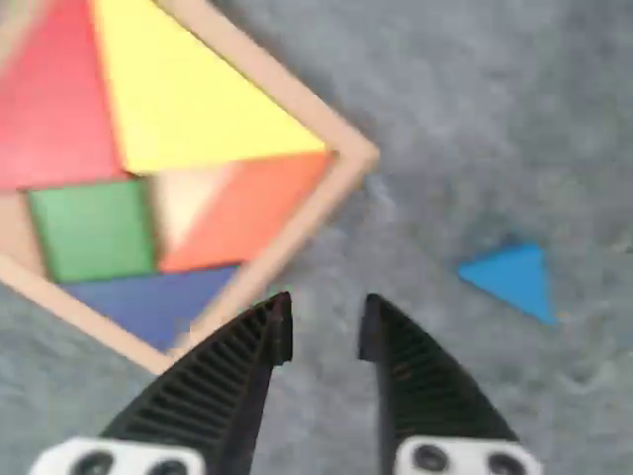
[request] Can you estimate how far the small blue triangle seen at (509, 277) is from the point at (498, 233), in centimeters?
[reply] Best guess: 1.7 centimeters.
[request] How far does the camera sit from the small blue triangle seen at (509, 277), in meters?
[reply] That's 0.172 meters.
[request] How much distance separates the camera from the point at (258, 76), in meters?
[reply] The depth is 0.146 meters.
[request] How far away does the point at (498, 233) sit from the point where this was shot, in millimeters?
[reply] Depth: 174 millimeters.
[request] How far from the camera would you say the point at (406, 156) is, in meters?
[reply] Its depth is about 0.164 meters.
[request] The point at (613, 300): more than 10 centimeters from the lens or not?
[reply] Yes
